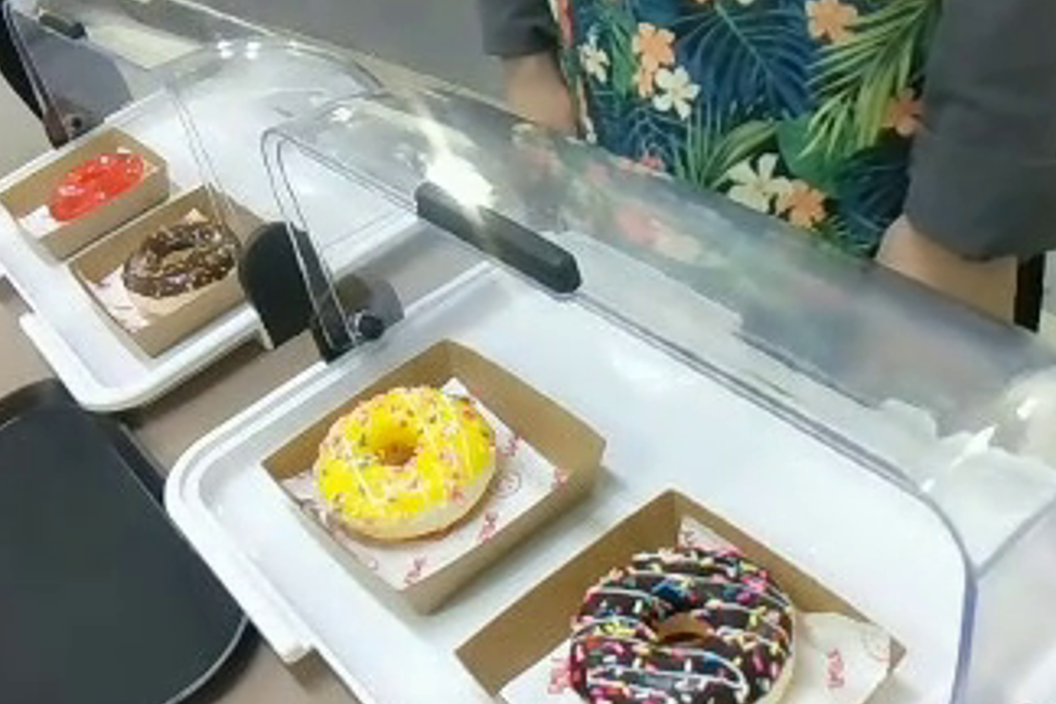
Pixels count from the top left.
the yellow donut broader than 20 centimeters
(yes/no)
Answer: no
How far is the yellow donut near x=405, y=461 to the black tray near x=1, y=617 in centimetres? Roughly is fine.
Answer: 26 centimeters
depth of the yellow donut
Report lengths in centimetres. Roughly is fine.
Answer: 62 centimeters
